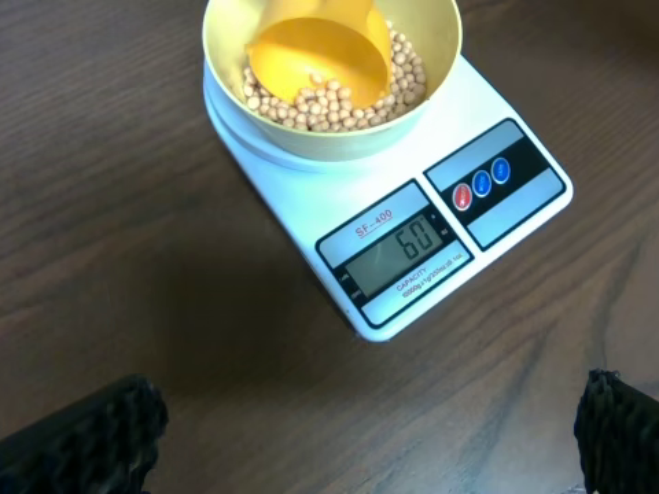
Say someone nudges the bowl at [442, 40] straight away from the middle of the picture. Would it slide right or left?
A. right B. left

A.

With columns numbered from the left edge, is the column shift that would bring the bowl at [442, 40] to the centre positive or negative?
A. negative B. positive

A.

